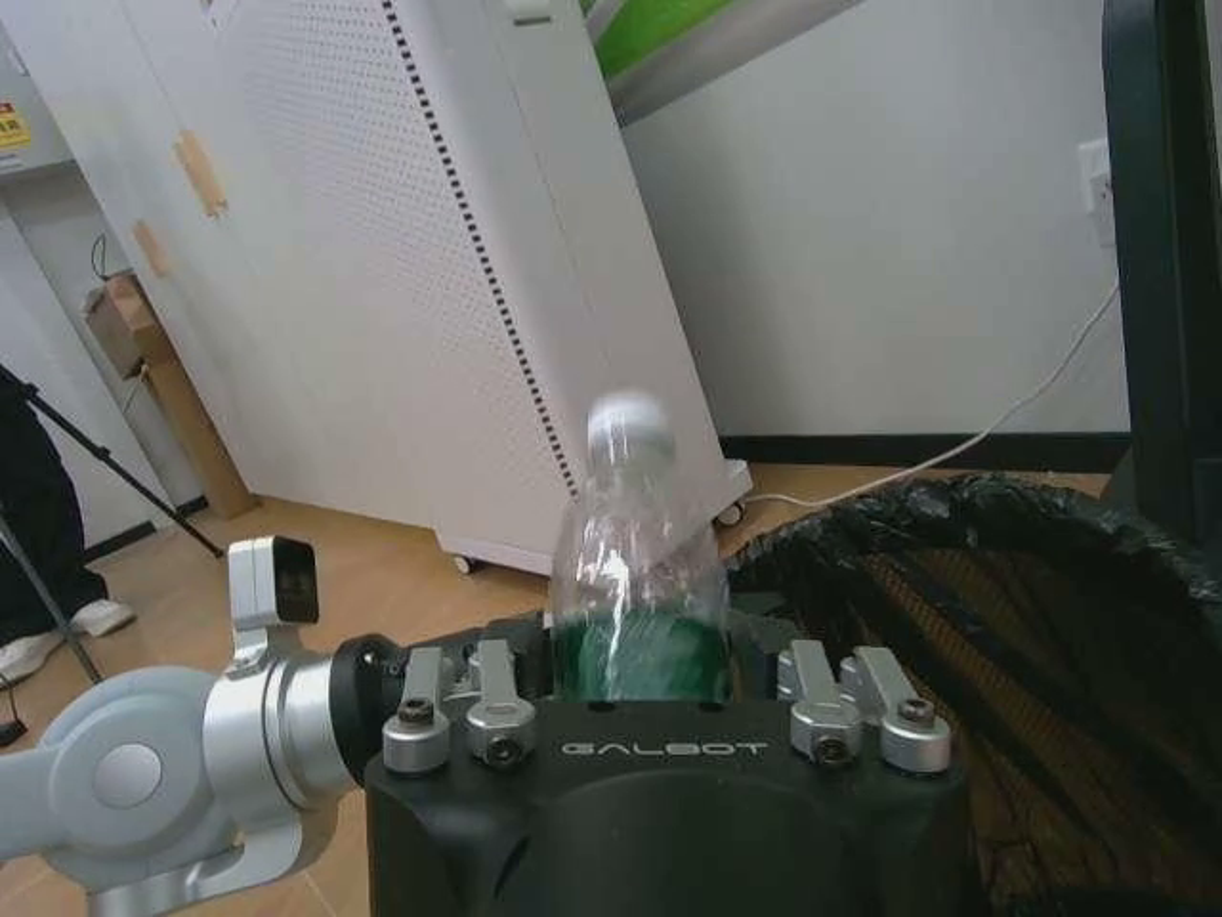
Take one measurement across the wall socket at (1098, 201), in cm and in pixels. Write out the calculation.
True size ≈ 11.9 cm
Edge pixels: (1092, 142), (1103, 245)
Size in pixels = √((1103 - 1092)² + (245 - 142)²) = 104 px
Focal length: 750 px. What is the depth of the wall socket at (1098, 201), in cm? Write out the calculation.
Distance from the camera = focal length · true size / size in pixels = 750 · 11.9 / 104 = 85.8 cm
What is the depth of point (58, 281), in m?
2.762
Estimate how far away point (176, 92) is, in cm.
150.4
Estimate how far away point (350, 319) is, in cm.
136.2
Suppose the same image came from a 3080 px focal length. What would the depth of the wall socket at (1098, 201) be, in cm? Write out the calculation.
Distance from the camera = focal length · true size / size in pixels = 3080 · 11.9 / 104 = 352.4 cm
